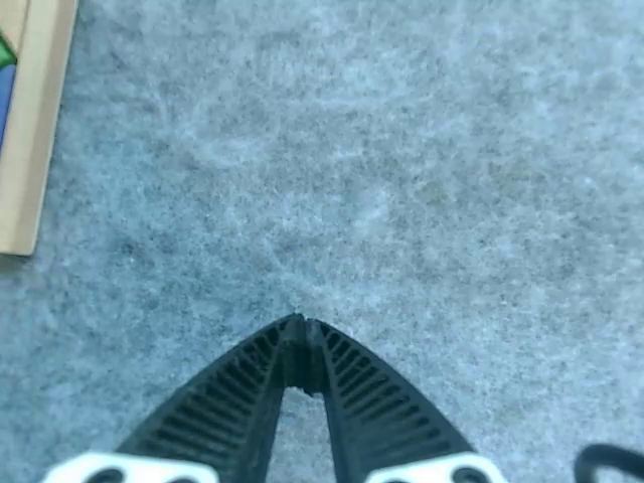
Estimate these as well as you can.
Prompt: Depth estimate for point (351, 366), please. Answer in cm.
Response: ~10.3 cm

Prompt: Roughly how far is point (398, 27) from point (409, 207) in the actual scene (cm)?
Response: ~5.7 cm

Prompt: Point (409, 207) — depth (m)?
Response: ~0.134 m

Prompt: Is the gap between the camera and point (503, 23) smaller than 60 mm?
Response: No

